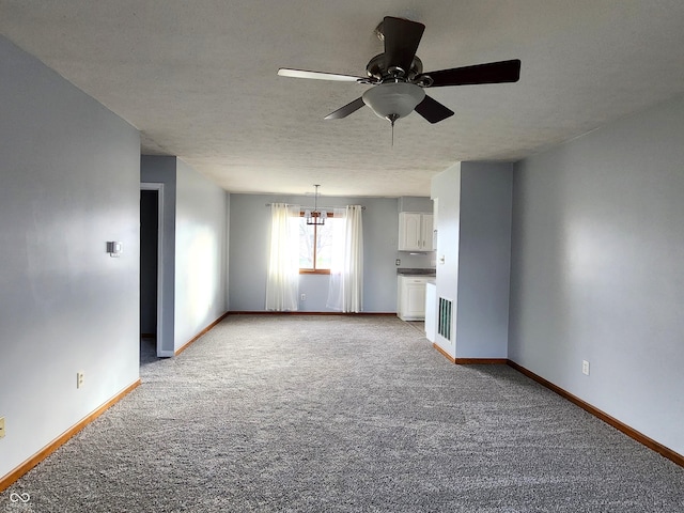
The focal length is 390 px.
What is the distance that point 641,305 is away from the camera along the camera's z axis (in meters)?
2.72

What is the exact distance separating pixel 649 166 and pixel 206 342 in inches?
195

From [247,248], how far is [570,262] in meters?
5.48

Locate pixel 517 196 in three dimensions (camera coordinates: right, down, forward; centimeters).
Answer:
(196, -67, 437)

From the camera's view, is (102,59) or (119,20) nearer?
(119,20)

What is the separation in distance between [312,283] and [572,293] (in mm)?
4838

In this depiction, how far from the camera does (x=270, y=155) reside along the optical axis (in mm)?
4250

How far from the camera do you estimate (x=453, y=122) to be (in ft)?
10.1

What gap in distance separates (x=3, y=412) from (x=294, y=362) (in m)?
2.69

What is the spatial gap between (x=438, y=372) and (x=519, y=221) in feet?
6.13

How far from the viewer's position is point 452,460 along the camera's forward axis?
2.40 meters

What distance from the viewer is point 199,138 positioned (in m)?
3.67

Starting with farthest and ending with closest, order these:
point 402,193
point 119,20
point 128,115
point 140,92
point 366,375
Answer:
point 402,193
point 366,375
point 128,115
point 140,92
point 119,20

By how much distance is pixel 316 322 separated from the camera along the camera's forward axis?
6.74m

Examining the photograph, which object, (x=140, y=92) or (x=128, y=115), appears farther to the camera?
(x=128, y=115)

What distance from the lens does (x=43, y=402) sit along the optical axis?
2.32m

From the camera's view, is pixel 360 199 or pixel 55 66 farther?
pixel 360 199

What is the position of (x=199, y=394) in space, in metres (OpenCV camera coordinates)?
(-1.23, 1.19, 3.38)

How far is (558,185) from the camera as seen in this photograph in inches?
145

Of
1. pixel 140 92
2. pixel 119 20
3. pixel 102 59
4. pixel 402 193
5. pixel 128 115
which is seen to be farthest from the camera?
pixel 402 193

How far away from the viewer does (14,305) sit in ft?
6.81

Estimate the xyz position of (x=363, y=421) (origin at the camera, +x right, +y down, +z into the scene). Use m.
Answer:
(0.16, 1.23, 2.92)

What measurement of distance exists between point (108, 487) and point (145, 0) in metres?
2.36
